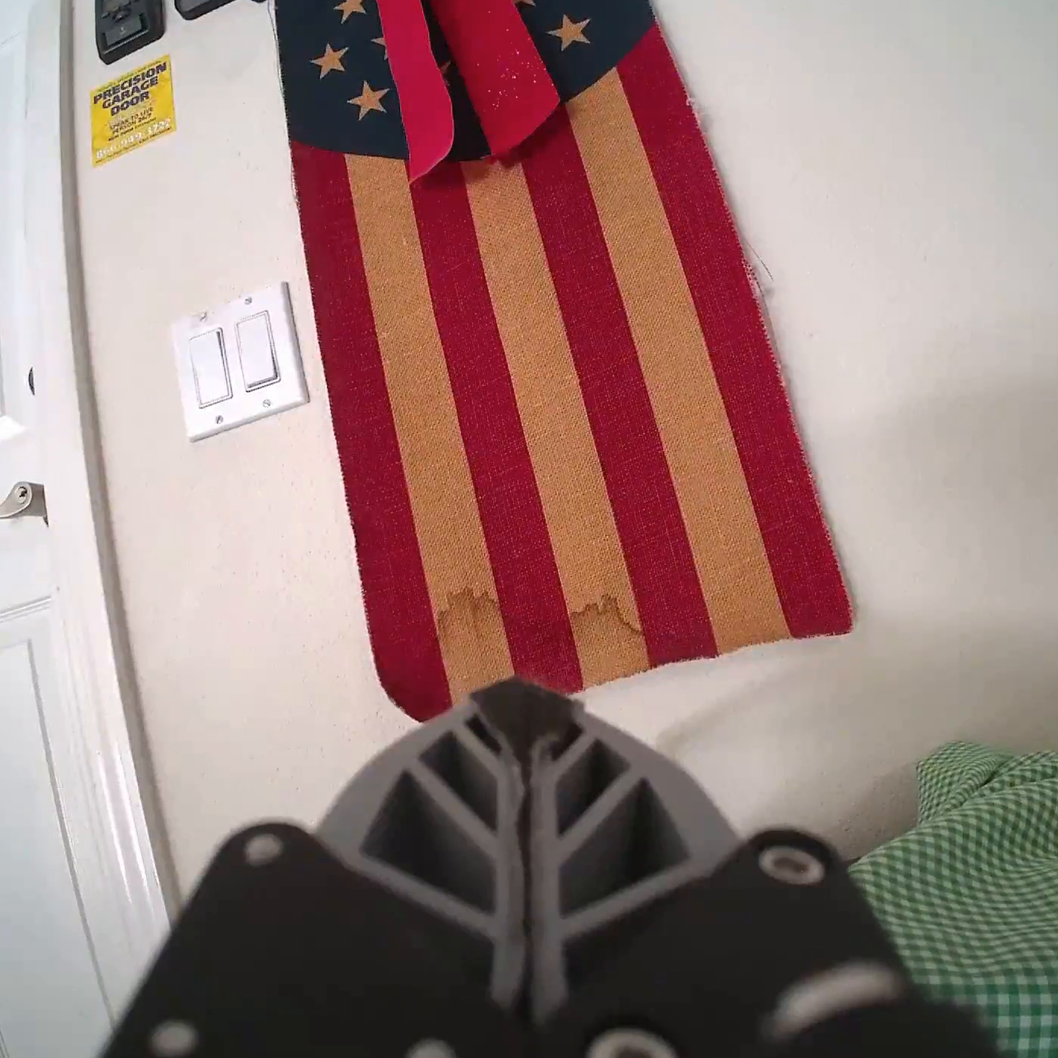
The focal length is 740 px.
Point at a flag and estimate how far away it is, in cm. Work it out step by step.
Location: (584, 497)
Endpoints: (324, 367), (739, 242)
Size in the image = √((739 − 324)² + (367 − 242)²) = 433 px
Physical size ≈ 34.2 cm
Distance = focal length × physical size ÷ size in the image = 740 × 34.2 ÷ 433 = 58.4 cm
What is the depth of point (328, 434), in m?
0.601
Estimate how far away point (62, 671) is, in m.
0.706
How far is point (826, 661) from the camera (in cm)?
50.9
